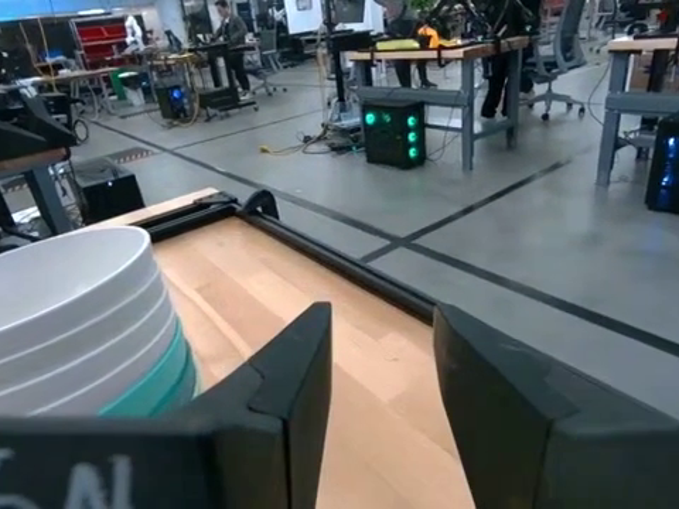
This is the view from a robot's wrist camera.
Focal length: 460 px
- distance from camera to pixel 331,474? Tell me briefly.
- 1.0 ft or so.
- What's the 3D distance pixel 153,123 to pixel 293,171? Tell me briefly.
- About 8.7 ft, straight-line.
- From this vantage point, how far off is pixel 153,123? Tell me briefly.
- Depth: 18.8 ft.
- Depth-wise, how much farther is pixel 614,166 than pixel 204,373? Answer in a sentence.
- Pixel 614,166 is farther by 9.5 ft.
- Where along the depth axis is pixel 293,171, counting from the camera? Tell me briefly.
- Roughly 13.7 ft.
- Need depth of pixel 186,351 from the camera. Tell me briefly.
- Depth: 0.9 ft.
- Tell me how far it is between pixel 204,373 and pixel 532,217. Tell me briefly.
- Close to 8.8 ft.
